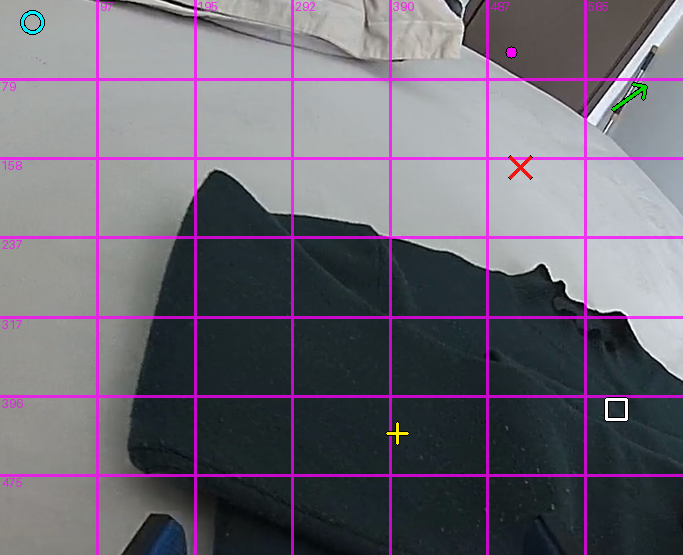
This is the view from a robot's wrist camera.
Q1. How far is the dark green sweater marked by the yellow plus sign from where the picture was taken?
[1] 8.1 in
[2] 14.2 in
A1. [1] 8.1 in

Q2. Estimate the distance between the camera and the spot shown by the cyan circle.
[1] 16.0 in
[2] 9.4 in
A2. [1] 16.0 in

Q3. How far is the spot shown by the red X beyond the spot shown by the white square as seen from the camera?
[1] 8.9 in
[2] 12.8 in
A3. [2] 12.8 in

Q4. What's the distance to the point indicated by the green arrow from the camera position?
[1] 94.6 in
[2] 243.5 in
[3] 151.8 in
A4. [1] 94.6 in

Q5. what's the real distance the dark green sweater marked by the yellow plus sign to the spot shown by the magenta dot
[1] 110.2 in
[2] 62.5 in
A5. [1] 110.2 in

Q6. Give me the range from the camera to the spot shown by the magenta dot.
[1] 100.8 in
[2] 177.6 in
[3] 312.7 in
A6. [1] 100.8 in

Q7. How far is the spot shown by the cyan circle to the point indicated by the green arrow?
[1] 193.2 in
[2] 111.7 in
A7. [2] 111.7 in

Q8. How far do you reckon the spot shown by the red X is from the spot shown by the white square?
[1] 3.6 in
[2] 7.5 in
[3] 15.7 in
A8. [3] 15.7 in

